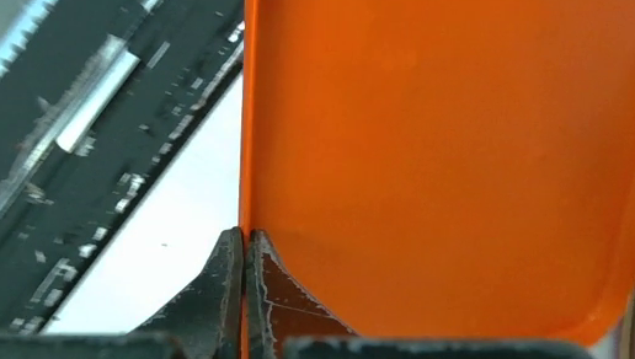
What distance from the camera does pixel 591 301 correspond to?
217 millimetres

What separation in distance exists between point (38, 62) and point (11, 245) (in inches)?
4.38

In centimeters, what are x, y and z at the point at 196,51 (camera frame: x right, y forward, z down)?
(-7.1, 30.4, -7.5)

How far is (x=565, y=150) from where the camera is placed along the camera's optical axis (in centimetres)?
18.8

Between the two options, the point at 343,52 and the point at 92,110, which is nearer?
the point at 343,52

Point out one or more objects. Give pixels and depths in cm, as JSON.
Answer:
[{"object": "orange lid", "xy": [470, 105], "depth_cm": 16.6}]

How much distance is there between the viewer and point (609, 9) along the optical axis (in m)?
0.174

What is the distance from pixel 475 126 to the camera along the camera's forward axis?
170 millimetres

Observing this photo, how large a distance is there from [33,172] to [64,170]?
0.019 meters

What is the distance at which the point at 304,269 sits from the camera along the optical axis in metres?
0.160

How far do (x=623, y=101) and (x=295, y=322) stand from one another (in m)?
0.157

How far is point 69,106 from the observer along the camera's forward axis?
0.300 metres

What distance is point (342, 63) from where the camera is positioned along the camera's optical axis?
144 mm

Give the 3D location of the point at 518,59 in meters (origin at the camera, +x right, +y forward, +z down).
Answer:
(0.059, 0.168, -0.036)

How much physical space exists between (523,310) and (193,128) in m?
0.191

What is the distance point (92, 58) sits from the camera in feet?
0.991

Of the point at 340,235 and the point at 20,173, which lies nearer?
the point at 340,235
